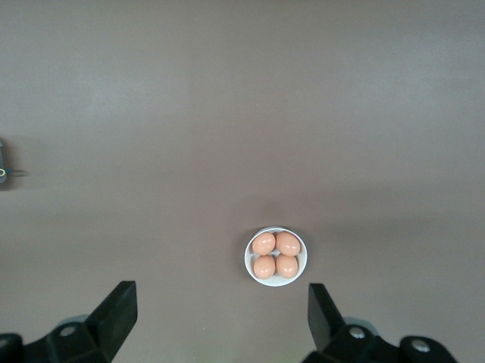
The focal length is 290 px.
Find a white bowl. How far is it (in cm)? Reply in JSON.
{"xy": [276, 280], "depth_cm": 56.3}
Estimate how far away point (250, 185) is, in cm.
57.2
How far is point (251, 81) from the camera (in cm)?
53.5
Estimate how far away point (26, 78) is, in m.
0.53
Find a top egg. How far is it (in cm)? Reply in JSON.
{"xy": [263, 243], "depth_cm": 54.7}
